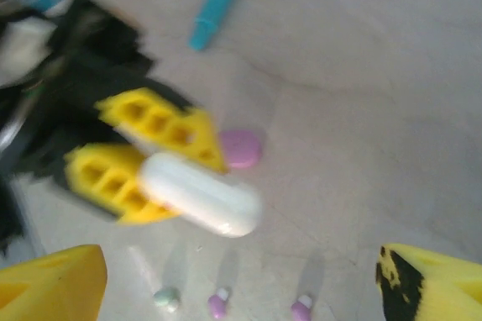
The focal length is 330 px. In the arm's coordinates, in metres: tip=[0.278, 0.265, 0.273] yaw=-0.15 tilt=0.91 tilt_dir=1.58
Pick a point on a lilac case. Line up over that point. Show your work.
Lilac case: pixel (242, 148)
Spot straight below the gripper: (291, 280)
Gap right in the picture ≈ -0.044 m
Gap up in the picture ≈ 0.138 m
Picture right, in the arm's axes = (cos(yaw), sin(yaw)) = (cos(-0.15), sin(-0.15)) = (0.989, -0.149)
Picture up, in the arm's axes = (-sin(yaw), cos(yaw)) = (0.149, 0.989)
Move = gap right × picture right + gap up × picture up = -0.044 × (0.989, -0.149) + 0.138 × (0.149, 0.989) = (-0.023, 0.143) m
Target = tip + move = (0.278, 0.265) + (-0.023, 0.143) = (0.255, 0.408) m
Distance to move = √((-0.023)² + 0.143²) = 0.145 m
Lined up before moving (within 0.02 m)? 0.145 ≥ 0.02, so no
